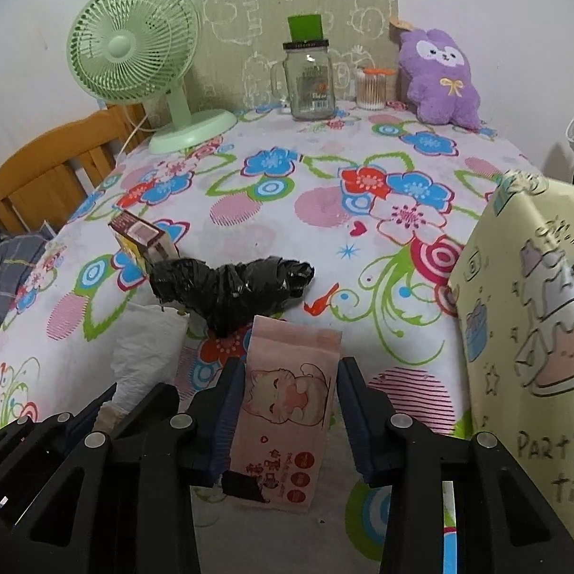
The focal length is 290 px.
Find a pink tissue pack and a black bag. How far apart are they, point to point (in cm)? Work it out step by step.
Pink tissue pack: at (287, 393), depth ≈ 11.8 cm
Black bag: at (235, 290), depth ≈ 17.0 cm
Difference in the image plane ≈ 5.3 cm
Depth difference = 17.0 − 11.8 = 5.2 cm
Total distance = √(difference in the image plane² + depth difference²) = √(5.3² + 5.2²) = 7.4 cm
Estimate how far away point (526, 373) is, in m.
0.076
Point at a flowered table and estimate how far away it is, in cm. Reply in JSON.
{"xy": [387, 166], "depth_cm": 29.4}
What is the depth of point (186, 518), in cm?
4.8
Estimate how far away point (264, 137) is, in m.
0.389
